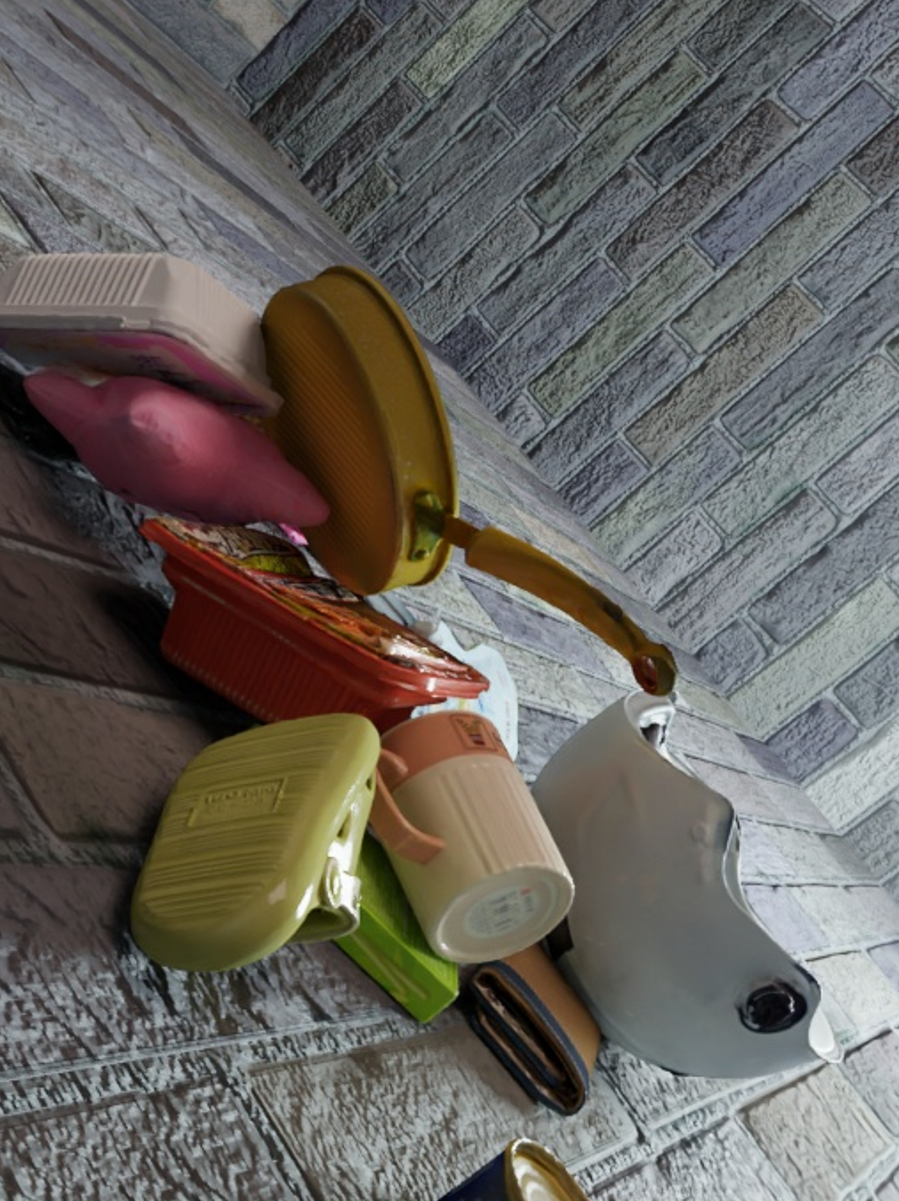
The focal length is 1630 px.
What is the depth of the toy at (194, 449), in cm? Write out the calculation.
Opposite edges: (28, 395), (327, 507)
Real span ≈ 19.3 cm
Span in pixels = √((327 − 28)² + (507 − 395)²) = 319 px
Depth = focal length × real span / span in pixels = 1630 × 19.3 / 319 = 98.6 cm
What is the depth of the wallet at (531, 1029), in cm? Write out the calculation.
Opposite edges: (472, 966), (577, 1113)
Real span ≈ 10.0 cm
Span in pixels = √((577 − 472)² + (1113 − 966)²) = 181 px
Depth = focal length × real span / span in pixels = 1630 × 10.0 / 181 = 90.1 cm
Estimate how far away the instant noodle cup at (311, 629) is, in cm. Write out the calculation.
Opposite edges: (138, 527), (413, 714)
Real span ≈ 18.5 cm
Span in pixels = √((413 − 138)² + (714 − 527)²) = 333 px
Depth = focal length × real span / span in pixels = 1630 × 18.5 / 333 = 90.6 cm
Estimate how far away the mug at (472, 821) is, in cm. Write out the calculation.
Opposite edges: (405, 722), (519, 951)
Real span ≈ 13.0 cm
Span in pixels = √((519 − 405)² + (951 − 722)²) = 256 px
Depth = focal length × real span / span in pixels = 1630 × 13.0 / 256 = 82.8 cm
